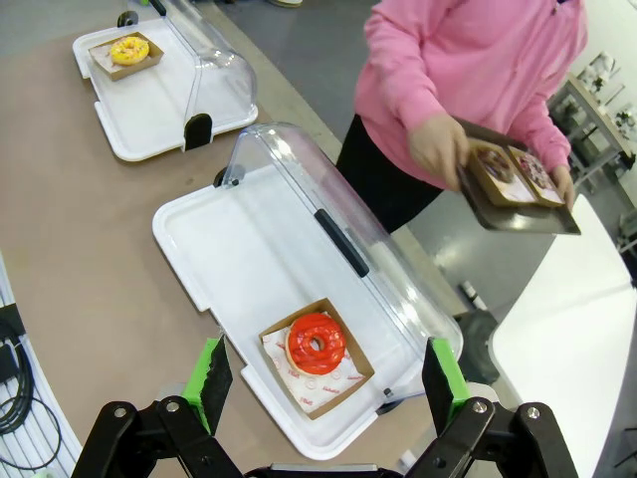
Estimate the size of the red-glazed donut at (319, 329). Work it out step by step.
True size ≈ 9.2 cm
Edges: (315, 313), (315, 374)
Size in the image = 374 - 313 = 61 px
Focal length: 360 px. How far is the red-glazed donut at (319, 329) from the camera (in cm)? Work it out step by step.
Distance = focal length × true size / size in the image = 360 × 9.2 / 61 = 54.3 cm
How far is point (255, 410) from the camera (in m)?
0.471
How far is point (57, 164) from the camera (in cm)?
51.1
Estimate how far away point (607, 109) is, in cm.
323.9
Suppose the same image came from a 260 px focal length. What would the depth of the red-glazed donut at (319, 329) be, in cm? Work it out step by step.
Distance = focal length × true size / size in the image = 260 × 9.2 / 61 = 39.2 cm
